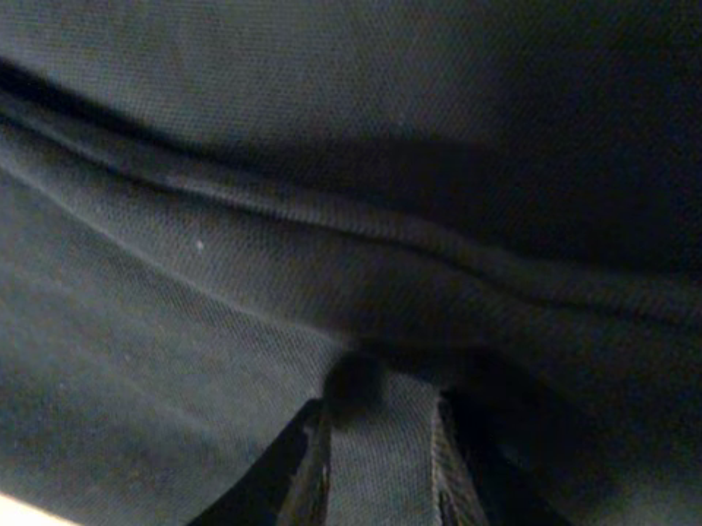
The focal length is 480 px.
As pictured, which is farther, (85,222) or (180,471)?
(180,471)

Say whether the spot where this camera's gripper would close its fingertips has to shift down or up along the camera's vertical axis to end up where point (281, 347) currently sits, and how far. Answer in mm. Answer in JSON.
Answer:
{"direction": "up", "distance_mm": 17}

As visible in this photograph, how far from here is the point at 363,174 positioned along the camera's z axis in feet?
0.27

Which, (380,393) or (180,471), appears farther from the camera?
(180,471)

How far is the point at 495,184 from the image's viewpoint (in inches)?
3.03

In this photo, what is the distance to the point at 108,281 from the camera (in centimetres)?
10.7

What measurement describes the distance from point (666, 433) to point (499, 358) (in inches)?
1.19

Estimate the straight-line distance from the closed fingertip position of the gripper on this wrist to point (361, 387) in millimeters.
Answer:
10

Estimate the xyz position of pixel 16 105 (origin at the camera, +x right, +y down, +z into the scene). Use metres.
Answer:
(-0.068, -0.032, 0.100)

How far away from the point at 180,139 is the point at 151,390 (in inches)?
2.47

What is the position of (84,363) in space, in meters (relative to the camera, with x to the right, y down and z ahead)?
(-0.066, 0.025, 0.122)

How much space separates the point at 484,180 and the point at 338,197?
0.03 metres

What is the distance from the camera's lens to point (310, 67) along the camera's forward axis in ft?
0.26

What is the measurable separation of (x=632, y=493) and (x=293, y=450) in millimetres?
64

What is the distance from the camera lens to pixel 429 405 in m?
0.09

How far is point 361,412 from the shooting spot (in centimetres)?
9.7

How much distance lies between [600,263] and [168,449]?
11.2 cm

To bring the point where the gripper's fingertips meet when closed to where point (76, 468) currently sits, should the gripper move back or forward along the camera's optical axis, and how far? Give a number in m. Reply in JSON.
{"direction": "forward", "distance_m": 0.040}

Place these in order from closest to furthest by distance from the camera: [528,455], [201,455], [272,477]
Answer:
[272,477]
[528,455]
[201,455]

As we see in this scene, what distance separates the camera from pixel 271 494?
0.06 meters

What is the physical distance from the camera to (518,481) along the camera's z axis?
0.06 m

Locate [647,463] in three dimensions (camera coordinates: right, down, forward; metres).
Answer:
(0.053, 0.036, 0.080)

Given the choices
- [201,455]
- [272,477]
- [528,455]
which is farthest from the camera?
[201,455]

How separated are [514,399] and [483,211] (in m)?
0.04

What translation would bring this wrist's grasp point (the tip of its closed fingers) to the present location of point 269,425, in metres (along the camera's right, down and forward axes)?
(-0.025, 0.002, 0.014)

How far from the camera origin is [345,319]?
86 millimetres

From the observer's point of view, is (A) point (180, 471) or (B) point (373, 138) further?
(A) point (180, 471)
